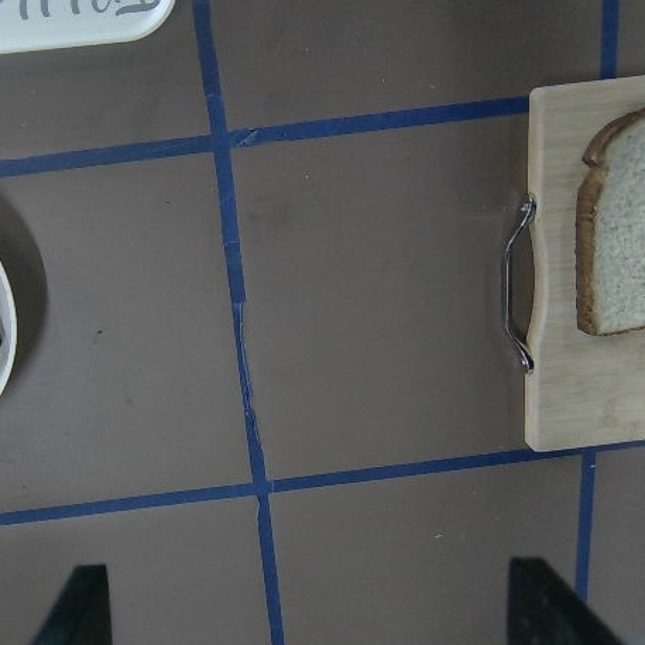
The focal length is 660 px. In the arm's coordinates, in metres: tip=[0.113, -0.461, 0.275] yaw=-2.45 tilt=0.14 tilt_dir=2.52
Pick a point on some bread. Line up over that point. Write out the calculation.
Bread: at (640, 203)
Going straight down, the gripper lands at: (258, 323)
Offset right in the picture ~ 0.228 m
Offset up in the picture ~ 0.072 m
Picture right, in the arm's axes = (cos(yaw), sin(yaw)) = (cos(-2.45), sin(-2.45)) = (-0.770, -0.638)
Picture up, in the arm's axes = (-sin(yaw), cos(yaw)) = (0.638, -0.770)
Move = offset right * picture right + offset up * picture up = 0.228 * (-0.770, -0.638) + 0.072 * (0.638, -0.770) = (-0.130, -0.201) m
Goal = tip + move = (0.113, -0.461) + (-0.130, -0.201) = (-0.017, -0.662) m
Length of the move = sqrt((-0.130)**2 + (-0.201)**2) = 0.239 m
Lined up before the move (within 0.02 m)? 0.239 >= 0.02, so no
